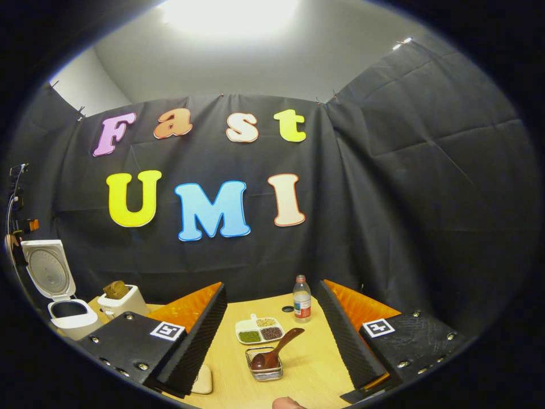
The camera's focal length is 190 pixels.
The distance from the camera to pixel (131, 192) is 70.4 cm.
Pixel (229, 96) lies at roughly 97.2 cm from the camera.
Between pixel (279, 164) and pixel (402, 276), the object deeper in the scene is pixel (279, 164).
